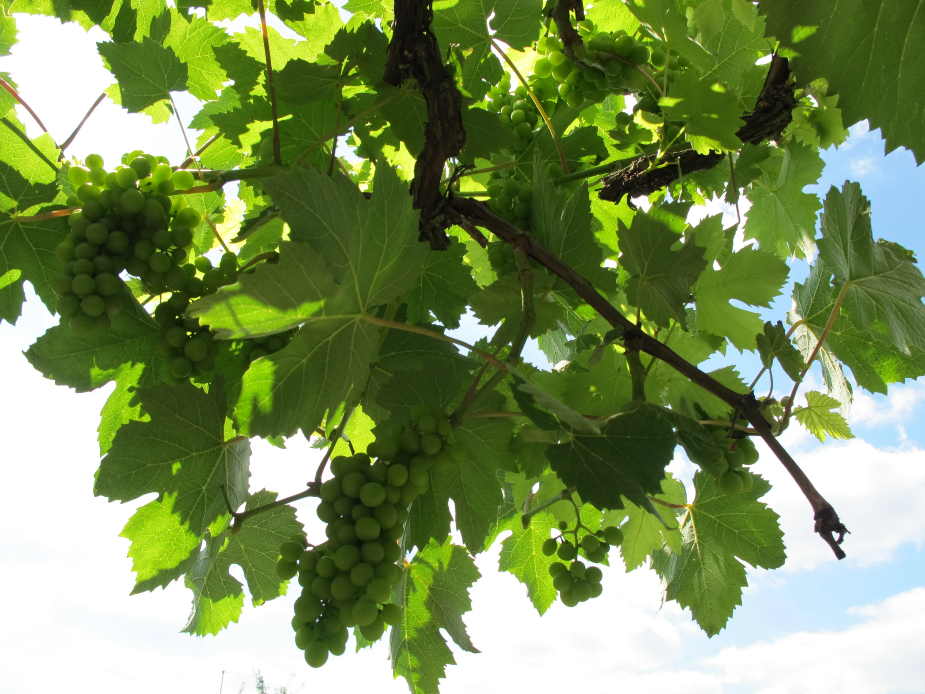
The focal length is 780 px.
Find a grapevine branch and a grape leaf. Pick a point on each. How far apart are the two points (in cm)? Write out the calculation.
Grapevine branch: at (662, 353), depth ~ 49.2 cm
Grape leaf: at (362, 281), depth ~ 45.8 cm
Offset in the image plane ~ 19.0 cm
Depth offset = 49.2 - 45.8 = 3.4 cm
Total distance = sqrt(offset in the image plane**2 + depth offset**2) = sqrt(19.0**2 + 3.4**2) = 19.3 cm
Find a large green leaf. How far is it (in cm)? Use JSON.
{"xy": [720, 551], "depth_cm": 69.2}
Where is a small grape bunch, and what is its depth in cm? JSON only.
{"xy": [350, 557], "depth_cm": 45.3}
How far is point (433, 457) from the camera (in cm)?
48.6
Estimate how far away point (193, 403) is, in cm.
54.9
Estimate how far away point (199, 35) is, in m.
0.774
